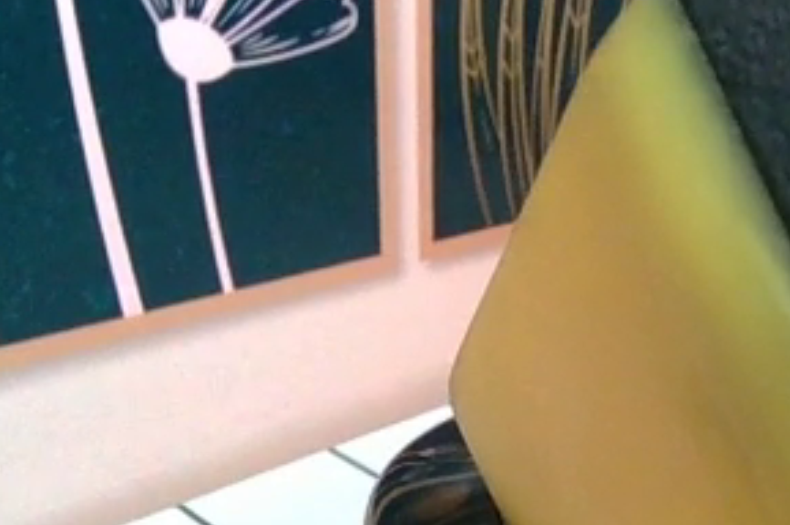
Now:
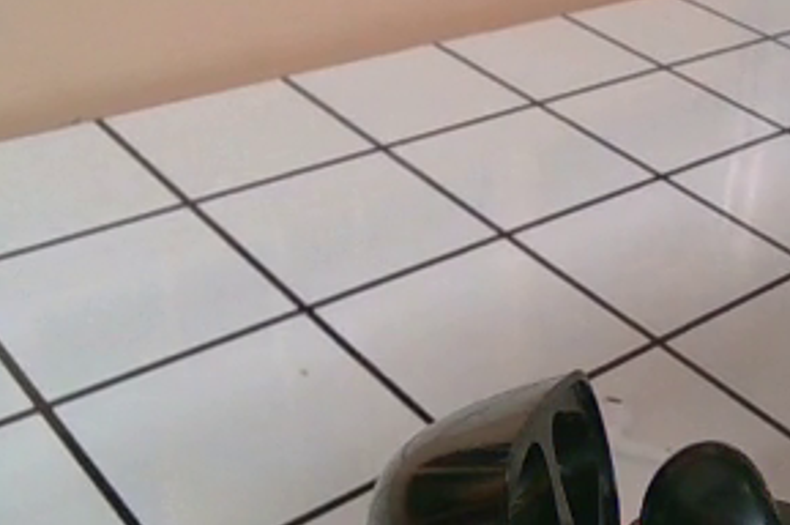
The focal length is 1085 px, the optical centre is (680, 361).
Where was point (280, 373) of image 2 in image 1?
out of view
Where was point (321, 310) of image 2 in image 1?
out of view
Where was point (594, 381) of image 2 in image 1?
out of view
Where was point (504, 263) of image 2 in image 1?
out of view
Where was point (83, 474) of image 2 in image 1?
out of view
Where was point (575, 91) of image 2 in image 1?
hidden
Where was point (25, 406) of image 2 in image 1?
out of view
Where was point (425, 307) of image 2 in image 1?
out of view
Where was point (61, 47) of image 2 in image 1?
out of view
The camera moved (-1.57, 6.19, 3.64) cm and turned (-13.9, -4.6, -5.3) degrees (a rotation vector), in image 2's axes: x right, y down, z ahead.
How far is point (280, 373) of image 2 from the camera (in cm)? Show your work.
Match in image 1: out of view, so can't triangulate
Estimated depth: about 39.8 cm
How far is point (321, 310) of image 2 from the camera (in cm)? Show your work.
Match in image 1: out of view, so can't triangulate
Estimated depth: about 43.1 cm
